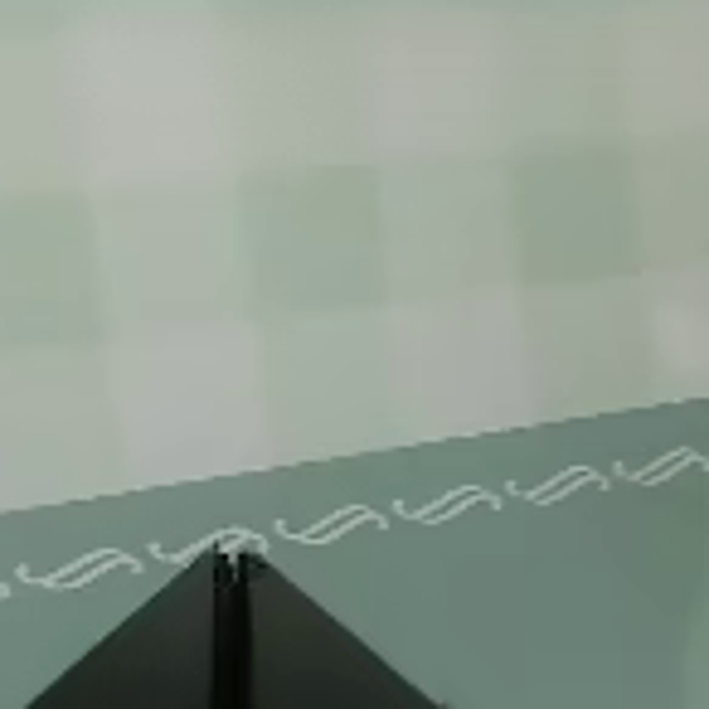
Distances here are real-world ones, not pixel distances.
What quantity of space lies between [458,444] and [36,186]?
13.8cm

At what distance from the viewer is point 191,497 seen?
312mm

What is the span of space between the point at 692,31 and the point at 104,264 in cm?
18.8

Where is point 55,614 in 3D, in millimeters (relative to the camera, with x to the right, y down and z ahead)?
(-79, 69, 300)

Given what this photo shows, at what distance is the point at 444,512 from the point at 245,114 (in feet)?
0.41

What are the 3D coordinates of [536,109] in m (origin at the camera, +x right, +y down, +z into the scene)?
(0.052, -0.070, 0.344)

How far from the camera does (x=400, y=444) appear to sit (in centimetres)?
33.3

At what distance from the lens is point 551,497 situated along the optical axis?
34.9 cm

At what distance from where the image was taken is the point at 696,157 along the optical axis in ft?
1.19

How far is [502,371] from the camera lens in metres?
0.34

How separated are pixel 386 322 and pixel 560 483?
0.240 feet

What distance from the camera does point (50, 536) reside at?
0.30 metres

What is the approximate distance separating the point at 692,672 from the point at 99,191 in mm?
231

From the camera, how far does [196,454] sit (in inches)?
12.30

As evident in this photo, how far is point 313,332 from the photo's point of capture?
32.3 cm

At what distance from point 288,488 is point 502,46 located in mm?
139

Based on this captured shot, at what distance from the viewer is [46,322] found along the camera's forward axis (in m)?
0.30

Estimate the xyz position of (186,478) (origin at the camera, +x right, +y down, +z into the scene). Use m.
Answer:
(-0.045, 0.033, 0.312)
